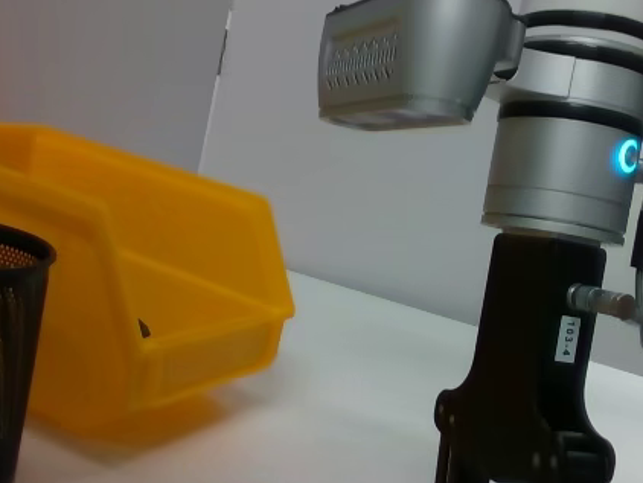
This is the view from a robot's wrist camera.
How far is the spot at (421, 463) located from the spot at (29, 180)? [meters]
Measured in 3D, the distance from the spot at (421, 463) to the spot at (29, 180) is 0.258 meters.

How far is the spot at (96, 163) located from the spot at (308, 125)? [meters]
Measured in 3D, the distance from the spot at (96, 163) to the spot at (308, 125) is 0.319 meters.

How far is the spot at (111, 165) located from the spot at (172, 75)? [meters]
Measured in 3D, the distance from the spot at (111, 165) to the spot at (172, 75) is 0.244 meters.

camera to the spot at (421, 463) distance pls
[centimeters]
The camera sees the spot at (421, 463) at a depth of 52.0 centimeters.

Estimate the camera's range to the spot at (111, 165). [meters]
The spot at (111, 165) appears at a camera distance of 0.590 meters.

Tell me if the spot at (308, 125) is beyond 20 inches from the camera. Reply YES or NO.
YES

